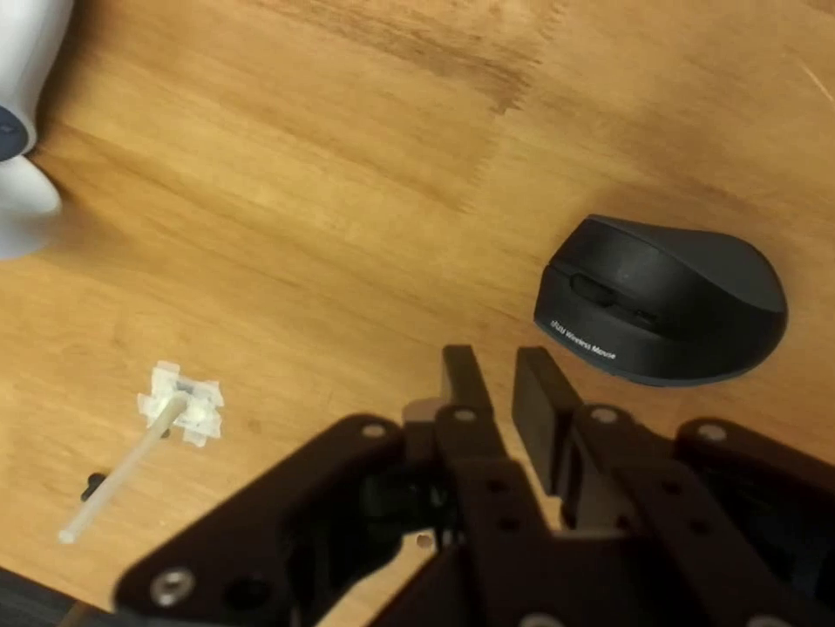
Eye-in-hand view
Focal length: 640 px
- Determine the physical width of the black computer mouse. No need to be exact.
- 7 centimeters
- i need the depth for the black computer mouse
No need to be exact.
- 25 centimeters
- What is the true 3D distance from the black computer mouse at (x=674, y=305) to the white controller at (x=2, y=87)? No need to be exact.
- 29 centimeters
